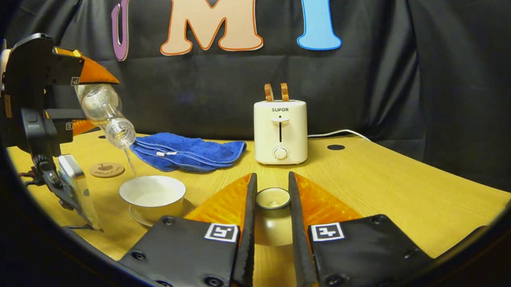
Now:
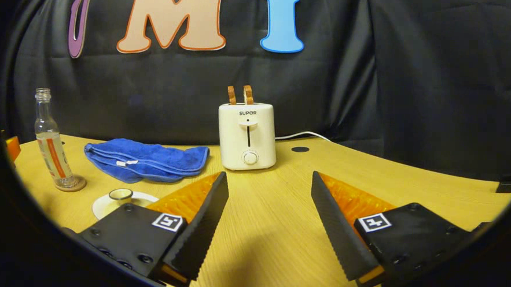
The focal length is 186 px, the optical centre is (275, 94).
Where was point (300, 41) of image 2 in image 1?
[337, 38]
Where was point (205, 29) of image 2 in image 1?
[242, 30]
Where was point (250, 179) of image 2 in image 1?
[279, 174]
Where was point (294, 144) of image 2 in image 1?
[331, 142]
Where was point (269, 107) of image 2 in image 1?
[302, 104]
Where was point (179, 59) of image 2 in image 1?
[220, 60]
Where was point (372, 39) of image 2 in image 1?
[413, 33]
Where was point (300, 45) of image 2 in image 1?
[337, 42]
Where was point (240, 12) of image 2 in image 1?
[275, 12]
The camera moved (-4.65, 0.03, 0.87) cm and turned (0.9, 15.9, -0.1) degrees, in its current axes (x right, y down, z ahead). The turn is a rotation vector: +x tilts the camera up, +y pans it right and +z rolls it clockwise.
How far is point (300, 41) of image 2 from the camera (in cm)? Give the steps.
In image 1: (337, 38)
Lens distortion: too large to triangulate
Estimated depth ≈ 69.7 cm
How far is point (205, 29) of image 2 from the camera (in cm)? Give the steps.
In image 1: (242, 30)
Lens distortion: too large to triangulate
Estimated depth ≈ 58.1 cm
